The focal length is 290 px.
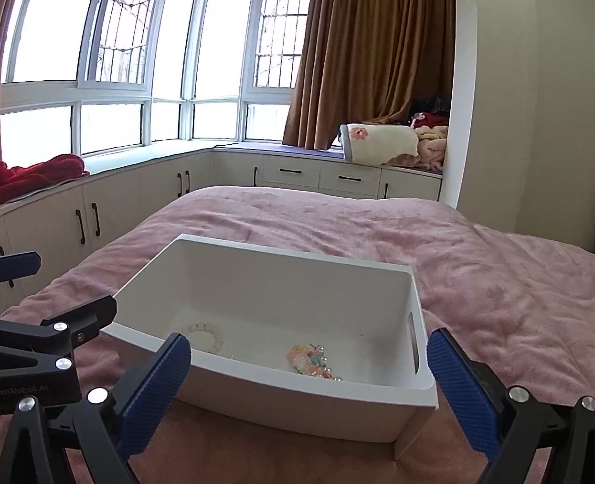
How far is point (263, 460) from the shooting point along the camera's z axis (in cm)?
19.9

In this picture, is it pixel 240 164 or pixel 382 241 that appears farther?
pixel 240 164

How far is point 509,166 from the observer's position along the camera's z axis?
1143mm

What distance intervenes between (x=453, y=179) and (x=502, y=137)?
358 mm

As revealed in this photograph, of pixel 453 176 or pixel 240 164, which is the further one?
pixel 240 164

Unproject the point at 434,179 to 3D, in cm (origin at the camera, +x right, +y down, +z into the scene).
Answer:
(80.2, -37.0, 157.3)

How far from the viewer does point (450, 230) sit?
22.55 inches

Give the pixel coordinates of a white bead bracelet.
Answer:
[207,329]

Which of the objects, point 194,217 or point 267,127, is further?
point 267,127

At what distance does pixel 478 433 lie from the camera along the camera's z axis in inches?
2.45

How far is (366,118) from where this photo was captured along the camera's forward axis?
2.00 meters

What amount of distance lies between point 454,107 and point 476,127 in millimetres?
325

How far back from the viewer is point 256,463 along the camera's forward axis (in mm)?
196

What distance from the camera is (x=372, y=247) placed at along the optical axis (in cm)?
58.4

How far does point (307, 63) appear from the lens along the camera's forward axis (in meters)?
1.89

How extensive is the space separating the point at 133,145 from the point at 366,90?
1751 millimetres

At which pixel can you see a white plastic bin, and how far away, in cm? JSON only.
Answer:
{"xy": [301, 403], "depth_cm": 19.6}

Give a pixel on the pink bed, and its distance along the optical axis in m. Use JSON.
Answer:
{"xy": [525, 294], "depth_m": 0.350}

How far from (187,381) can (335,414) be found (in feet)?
0.41

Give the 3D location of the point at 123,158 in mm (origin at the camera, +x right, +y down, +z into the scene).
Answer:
(-897, -432, 1280)
